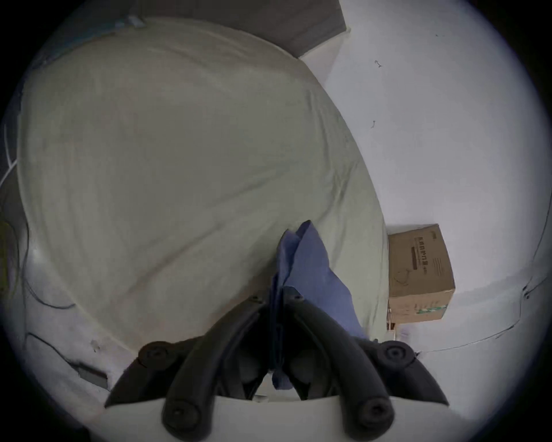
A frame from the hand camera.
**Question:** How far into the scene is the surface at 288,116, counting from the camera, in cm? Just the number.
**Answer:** 26.4

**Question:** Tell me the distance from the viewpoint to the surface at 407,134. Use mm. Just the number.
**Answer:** 696

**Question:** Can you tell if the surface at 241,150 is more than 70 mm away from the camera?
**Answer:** yes

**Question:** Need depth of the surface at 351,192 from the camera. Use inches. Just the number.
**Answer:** 17.6

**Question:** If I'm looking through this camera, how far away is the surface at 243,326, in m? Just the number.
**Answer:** 0.066

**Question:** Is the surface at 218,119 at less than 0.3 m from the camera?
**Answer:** yes

